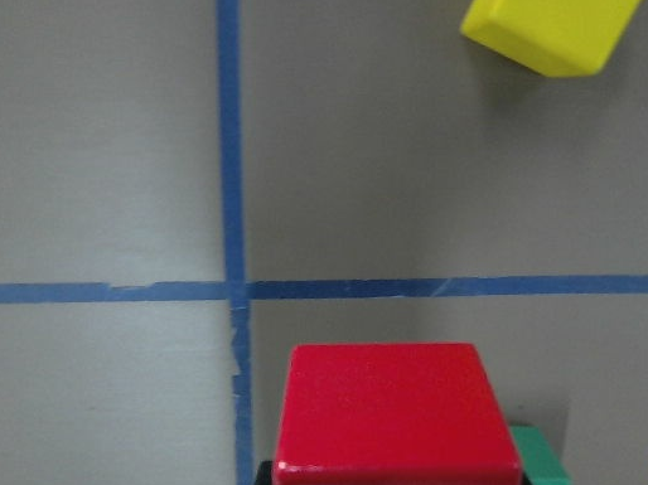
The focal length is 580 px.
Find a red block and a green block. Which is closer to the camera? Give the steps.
Red block: pixel (396, 474), depth ≈ 11.7 cm
Green block: pixel (545, 470), depth ≈ 28.4 cm
Depths: 11.7 < 28.4
Closer to the camera: red block
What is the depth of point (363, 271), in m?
0.295
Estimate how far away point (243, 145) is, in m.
0.274
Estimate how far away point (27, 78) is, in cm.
26.1
